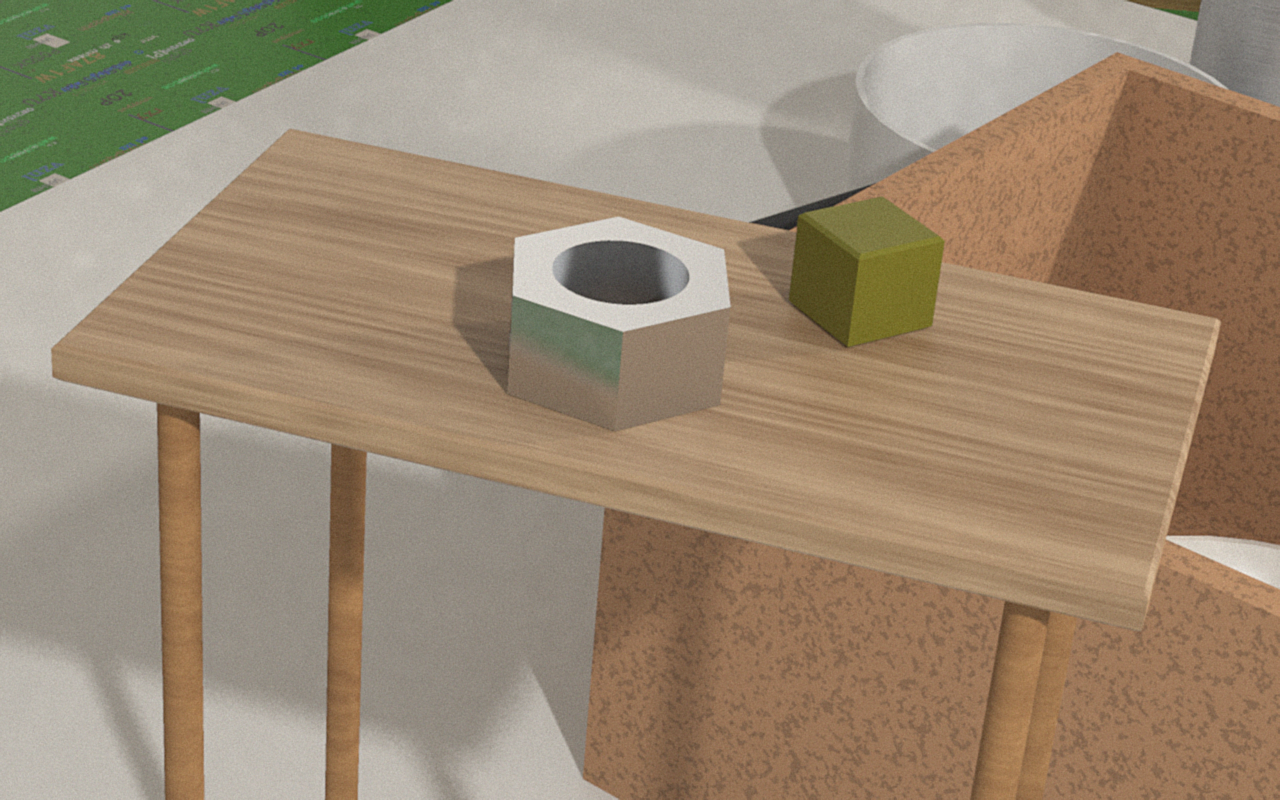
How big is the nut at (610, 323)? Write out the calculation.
Actual span ≈ 3.8 cm
Opposite edges: (510, 318), (727, 330)
Apparent span = √((727 - 510)² + (330 - 318)²) = 217 px
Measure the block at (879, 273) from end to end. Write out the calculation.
Actual span ≈ 2.8 cm
Opposite edges: (793, 263), (938, 280)
Apparent span = √((938 - 793)² + (280 - 263)²) = 146 px
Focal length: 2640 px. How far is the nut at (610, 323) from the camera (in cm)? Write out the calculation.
Distance from the camera = focal length · actual span / apparent span = 2640 · 3.8 / 217 = 46.2 cm
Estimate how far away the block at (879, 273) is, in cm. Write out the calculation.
Distance from the camera = focal length · actual span / apparent span = 2640 · 2.8 / 146 = 50.6 cm
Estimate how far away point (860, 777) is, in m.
0.783
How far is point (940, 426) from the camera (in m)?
0.477
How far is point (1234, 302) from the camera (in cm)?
98.2
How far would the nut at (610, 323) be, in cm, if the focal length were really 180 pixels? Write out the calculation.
Distance from the camera = focal length · actual span / apparent span = 180 · 3.8 / 217 = 3.2 cm
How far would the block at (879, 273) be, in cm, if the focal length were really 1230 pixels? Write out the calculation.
Distance from the camera = focal length · actual span / apparent span = 1230 · 2.8 / 146 = 23.6 cm
